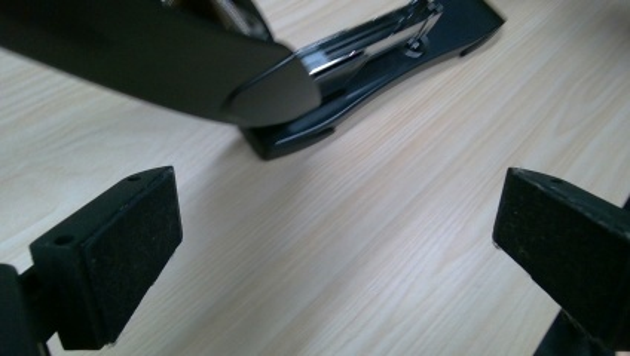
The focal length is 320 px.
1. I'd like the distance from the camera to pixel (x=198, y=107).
11.3 centimeters.
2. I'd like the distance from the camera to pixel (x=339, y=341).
16.5 centimeters.
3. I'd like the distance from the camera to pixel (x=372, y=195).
19.9 centimeters.
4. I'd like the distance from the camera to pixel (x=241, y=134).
19.8 centimeters.
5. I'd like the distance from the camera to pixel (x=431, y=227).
19.7 centimeters.
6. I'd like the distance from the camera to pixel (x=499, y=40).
26.9 centimeters.
